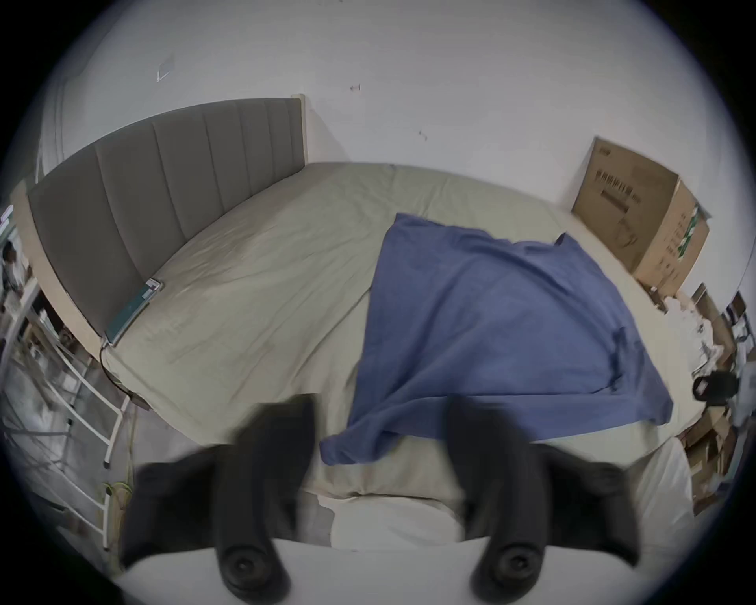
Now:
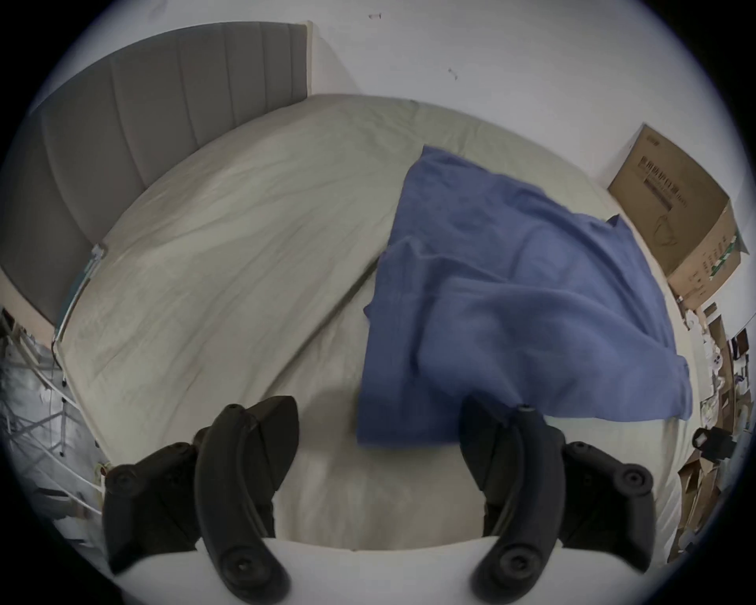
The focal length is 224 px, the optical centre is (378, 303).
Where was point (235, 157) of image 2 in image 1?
[263, 225]
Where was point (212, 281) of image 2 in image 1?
[271, 304]
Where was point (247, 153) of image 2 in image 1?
[272, 223]
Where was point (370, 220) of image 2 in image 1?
[362, 269]
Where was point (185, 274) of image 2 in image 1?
[250, 301]
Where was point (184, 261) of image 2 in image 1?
[247, 294]
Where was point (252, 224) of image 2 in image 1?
[290, 273]
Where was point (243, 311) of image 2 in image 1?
[295, 318]
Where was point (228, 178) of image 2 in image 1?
[264, 242]
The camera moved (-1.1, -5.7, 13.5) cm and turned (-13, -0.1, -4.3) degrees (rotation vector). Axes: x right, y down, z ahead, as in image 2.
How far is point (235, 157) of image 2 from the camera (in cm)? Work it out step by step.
Same point in image 1: (263, 225)
Lens distortion: too large to triangulate
Estimated depth ≈ 27.8 cm
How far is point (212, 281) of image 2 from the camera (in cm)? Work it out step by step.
Same point in image 1: (271, 304)
Lens distortion: too large to triangulate
Estimated depth ≈ 15.0 cm
